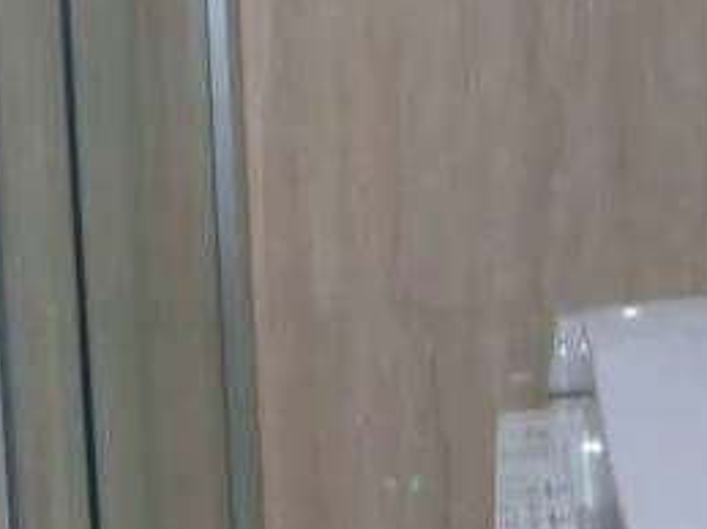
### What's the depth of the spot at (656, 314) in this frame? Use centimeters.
89 cm from the camera.

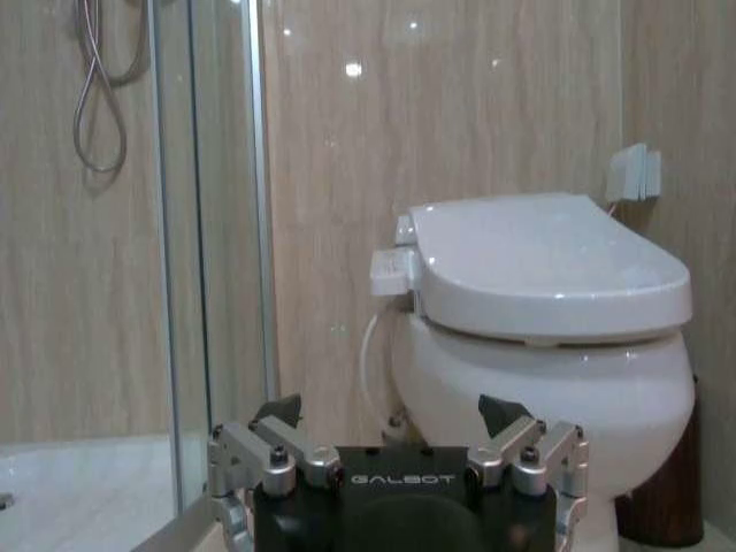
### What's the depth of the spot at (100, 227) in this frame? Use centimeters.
114 cm from the camera.

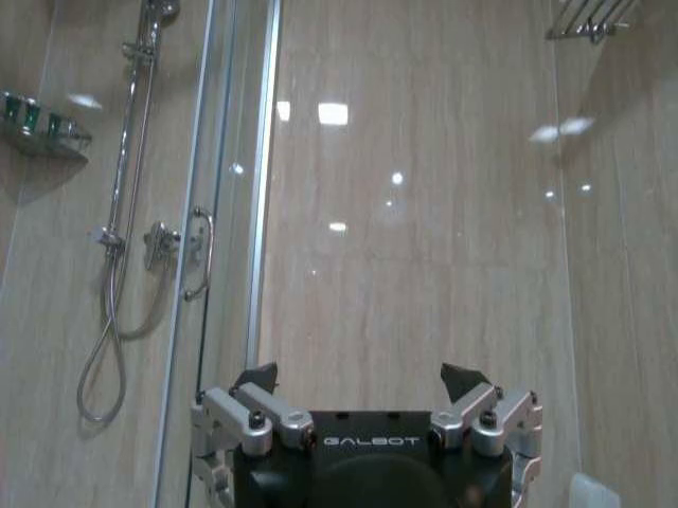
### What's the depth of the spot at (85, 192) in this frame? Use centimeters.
123 cm from the camera.

